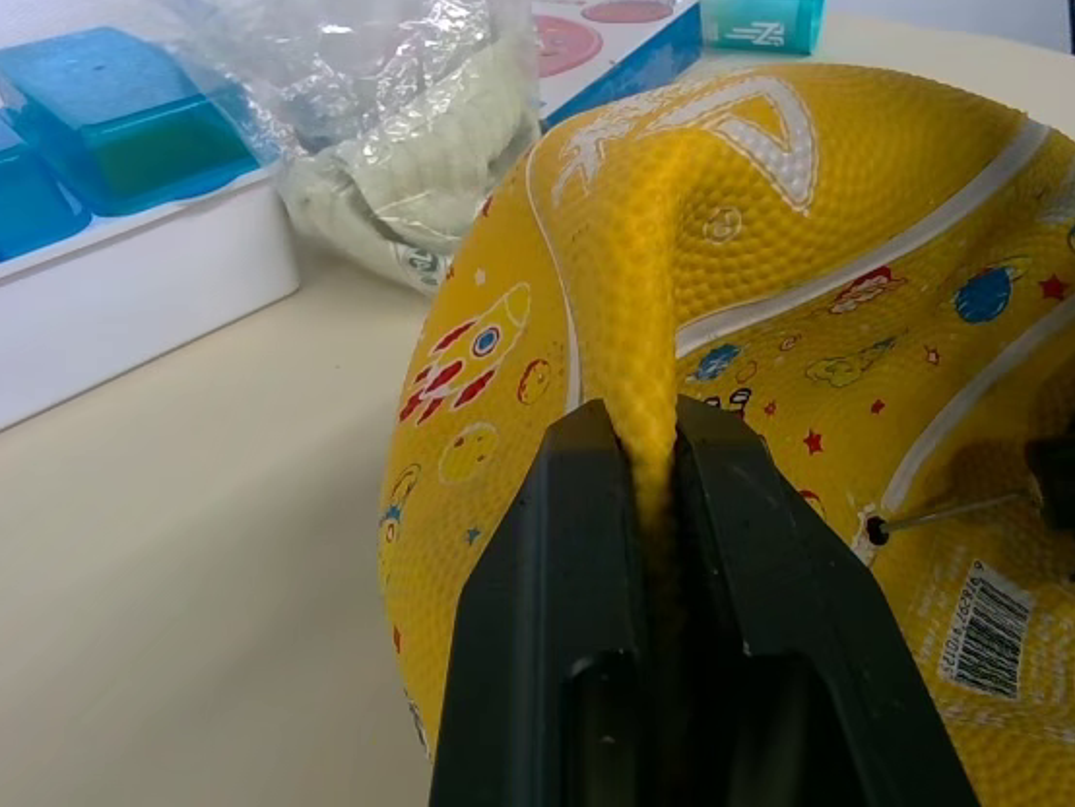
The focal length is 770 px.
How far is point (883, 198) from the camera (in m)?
0.126
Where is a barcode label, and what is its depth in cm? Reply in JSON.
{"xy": [982, 646], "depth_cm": 15.7}
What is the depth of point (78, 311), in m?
0.294
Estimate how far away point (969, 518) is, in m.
0.175
